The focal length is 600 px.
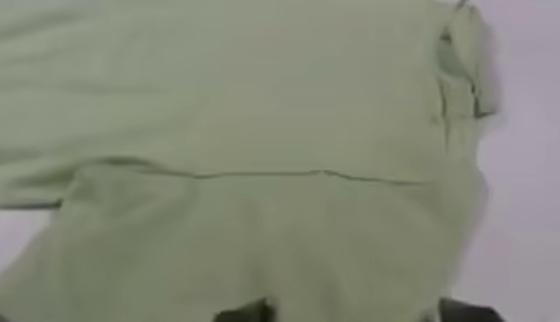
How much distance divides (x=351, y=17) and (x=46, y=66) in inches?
9.87

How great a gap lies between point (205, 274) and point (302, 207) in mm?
64

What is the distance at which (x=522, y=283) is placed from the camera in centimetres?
25.7

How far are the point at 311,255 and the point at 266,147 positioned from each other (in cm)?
9.7

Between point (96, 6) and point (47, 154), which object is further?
point (96, 6)

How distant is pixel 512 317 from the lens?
24.0cm

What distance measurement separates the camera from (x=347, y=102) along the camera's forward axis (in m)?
0.396

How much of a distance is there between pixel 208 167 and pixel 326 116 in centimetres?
9.0

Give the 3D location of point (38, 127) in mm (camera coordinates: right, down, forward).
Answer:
(-139, -19, 365)

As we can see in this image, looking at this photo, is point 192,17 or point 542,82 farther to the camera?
point 192,17

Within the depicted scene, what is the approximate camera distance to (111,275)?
257mm

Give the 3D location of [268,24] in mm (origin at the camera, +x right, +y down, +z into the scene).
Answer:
(-8, -114, 514)

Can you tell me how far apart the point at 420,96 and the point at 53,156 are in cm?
23.1

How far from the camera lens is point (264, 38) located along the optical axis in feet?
1.596

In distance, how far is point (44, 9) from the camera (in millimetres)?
529

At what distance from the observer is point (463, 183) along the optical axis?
0.319 m

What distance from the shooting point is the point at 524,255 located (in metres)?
0.273

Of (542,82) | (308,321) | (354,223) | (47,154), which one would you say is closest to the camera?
(308,321)

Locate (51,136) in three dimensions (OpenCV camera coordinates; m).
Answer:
(-0.129, -0.013, 0.356)

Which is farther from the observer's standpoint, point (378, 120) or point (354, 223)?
point (378, 120)

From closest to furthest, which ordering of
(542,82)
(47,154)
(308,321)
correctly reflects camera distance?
1. (308,321)
2. (47,154)
3. (542,82)

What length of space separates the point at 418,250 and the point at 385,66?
20.9 centimetres

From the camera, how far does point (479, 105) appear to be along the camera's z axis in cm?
39.3
